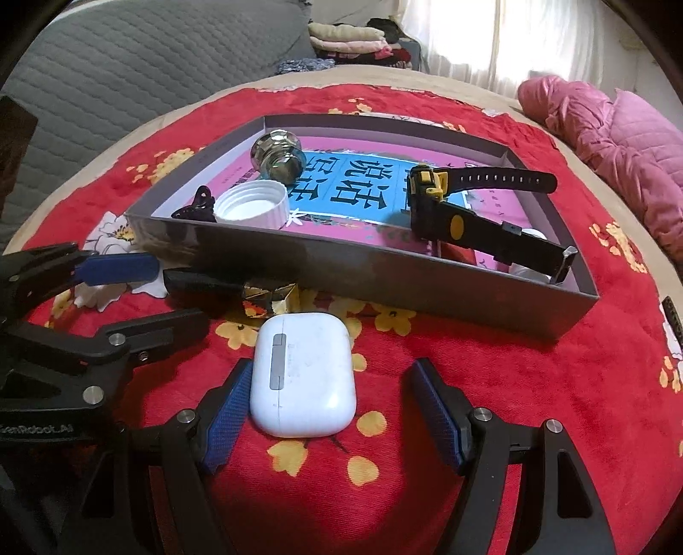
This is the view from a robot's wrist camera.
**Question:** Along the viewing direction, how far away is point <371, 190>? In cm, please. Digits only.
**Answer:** 18.9

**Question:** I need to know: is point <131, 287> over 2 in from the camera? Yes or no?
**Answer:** Yes.

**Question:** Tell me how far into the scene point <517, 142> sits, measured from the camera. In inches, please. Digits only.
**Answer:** 12.4

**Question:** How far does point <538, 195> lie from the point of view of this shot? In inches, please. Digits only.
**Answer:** 6.3

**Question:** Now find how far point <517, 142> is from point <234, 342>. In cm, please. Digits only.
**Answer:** 49.5

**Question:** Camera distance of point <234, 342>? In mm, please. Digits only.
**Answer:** 125

